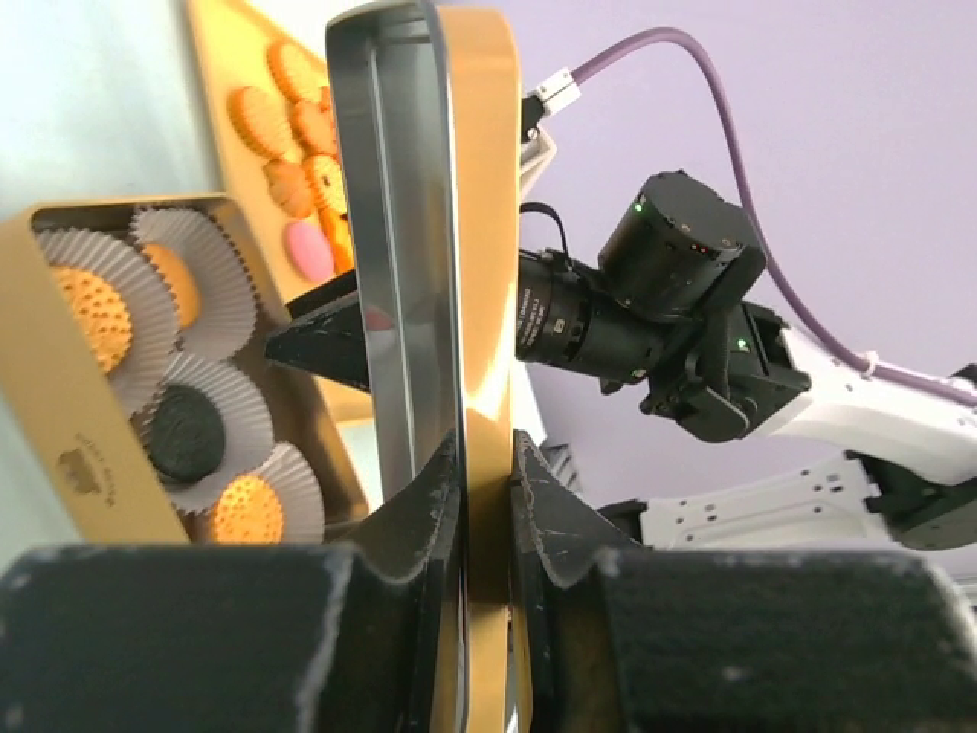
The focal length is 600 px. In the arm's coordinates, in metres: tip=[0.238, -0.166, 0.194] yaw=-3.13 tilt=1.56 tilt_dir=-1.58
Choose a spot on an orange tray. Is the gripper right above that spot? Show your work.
Orange tray: pixel (232, 34)
Going straight down, the gripper lands at: (17, 563)
Offset right in the picture ~ -0.036 m, after correcting for the viewing angle (in raw pixels, the point is right of the landing spot)
Offset up in the picture ~ 0.352 m
Picture right, in the arm's axes = (cos(yaw), sin(yaw)) = (cos(-3.13), sin(-3.13)) = (-1.000, -0.012)
Picture up, in the arm's axes = (-sin(yaw), cos(yaw)) = (0.012, -1.000)
Move = offset right * picture right + offset up * picture up = -0.036 * (-1.000, -0.012) + 0.352 * (0.012, -1.000) = (0.040, -0.352) m
Goal = tip + move = (0.238, -0.166) + (0.040, -0.352) = (0.278, -0.518) m
Distance to move = sqrt(0.040**2 + (-0.352)**2) = 0.354 m
Lined up (within 0.02 m)? 0.354 >= 0.02, so no
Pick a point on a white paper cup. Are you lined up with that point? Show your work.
White paper cup: pixel (89, 251)
Going straight down, the gripper lands at: (17, 563)
Offset right in the picture ~ -0.043 m, after correcting for the viewing angle (in raw pixels, the point is right of the landing spot)
Offset up in the picture ~ 0.114 m
Picture right, in the arm's axes = (cos(yaw), sin(yaw)) = (cos(-3.13), sin(-3.13)) = (-1.000, -0.012)
Picture up, in the arm's axes = (-sin(yaw), cos(yaw)) = (0.012, -1.000)
Move = offset right * picture right + offset up * picture up = -0.043 * (-1.000, -0.012) + 0.114 * (0.012, -1.000) = (0.044, -0.113) m
Goal = tip + move = (0.238, -0.166) + (0.044, -0.113) = (0.282, -0.279) m
Distance to move = sqrt(0.044**2 + (-0.113)**2) = 0.121 m
Lined up (within 0.02 m)? 0.121 >= 0.02, so no
